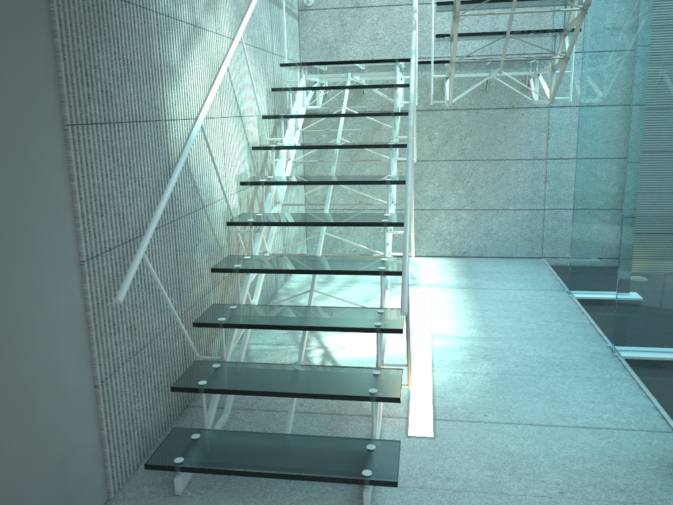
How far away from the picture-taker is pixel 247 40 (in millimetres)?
3350

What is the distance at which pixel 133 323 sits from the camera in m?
2.06

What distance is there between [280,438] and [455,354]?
48.5 inches

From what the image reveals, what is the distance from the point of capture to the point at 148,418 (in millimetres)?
2166

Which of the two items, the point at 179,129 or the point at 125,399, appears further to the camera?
the point at 179,129

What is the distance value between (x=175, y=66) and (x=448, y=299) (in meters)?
2.29

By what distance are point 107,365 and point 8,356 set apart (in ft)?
1.49

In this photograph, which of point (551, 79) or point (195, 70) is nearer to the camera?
point (195, 70)

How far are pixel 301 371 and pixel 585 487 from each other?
3.42ft

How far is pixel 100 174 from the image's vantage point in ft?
6.01

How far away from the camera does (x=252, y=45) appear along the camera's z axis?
345 centimetres

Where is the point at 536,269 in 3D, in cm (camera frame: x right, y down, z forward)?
(154, 28, 447)

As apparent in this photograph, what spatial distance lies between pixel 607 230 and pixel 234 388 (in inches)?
82.9

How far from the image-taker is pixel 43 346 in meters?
1.59

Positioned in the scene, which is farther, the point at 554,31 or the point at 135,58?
the point at 554,31

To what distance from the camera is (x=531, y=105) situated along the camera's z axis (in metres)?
4.55

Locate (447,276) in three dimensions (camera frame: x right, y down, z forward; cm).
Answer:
(83, 33, 434)

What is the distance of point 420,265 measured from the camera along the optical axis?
4647 millimetres

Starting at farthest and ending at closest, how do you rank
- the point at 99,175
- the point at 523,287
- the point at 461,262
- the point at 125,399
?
the point at 461,262, the point at 523,287, the point at 125,399, the point at 99,175

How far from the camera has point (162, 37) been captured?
226 cm

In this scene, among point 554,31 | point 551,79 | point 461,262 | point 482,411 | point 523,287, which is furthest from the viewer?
point 461,262

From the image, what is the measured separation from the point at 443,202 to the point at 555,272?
1050 mm

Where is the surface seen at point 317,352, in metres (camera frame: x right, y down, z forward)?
(-0.10, 0.63, 3.04)
